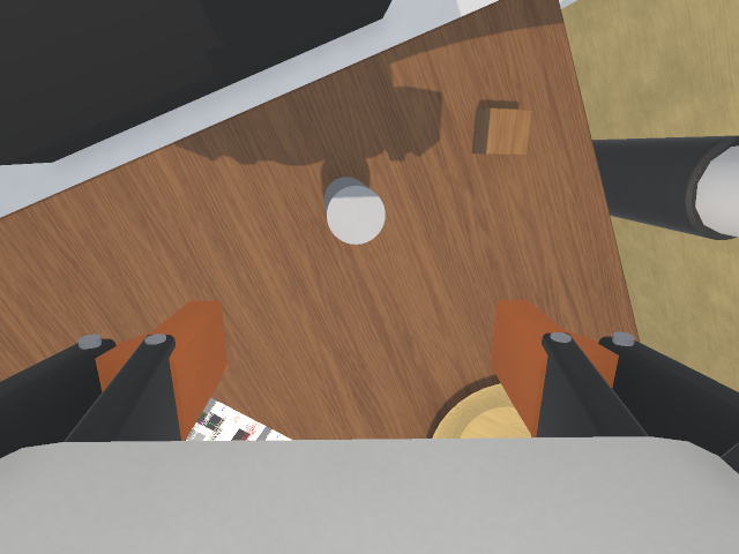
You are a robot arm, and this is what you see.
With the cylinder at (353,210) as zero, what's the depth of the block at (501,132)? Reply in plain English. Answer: It's 0.053 m deeper.
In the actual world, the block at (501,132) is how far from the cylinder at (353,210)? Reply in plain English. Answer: The distance is about 0.139 m.
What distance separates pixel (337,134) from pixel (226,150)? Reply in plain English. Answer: roughly 0.087 m
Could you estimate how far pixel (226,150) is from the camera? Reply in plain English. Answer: I'd estimate 0.346 m.
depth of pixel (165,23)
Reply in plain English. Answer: Around 0.475 m.
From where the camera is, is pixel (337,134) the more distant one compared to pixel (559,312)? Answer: Nope
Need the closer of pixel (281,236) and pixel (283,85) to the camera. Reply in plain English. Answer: Pixel (281,236), by the look of it.
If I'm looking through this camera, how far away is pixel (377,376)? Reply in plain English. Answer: Depth: 0.416 m.
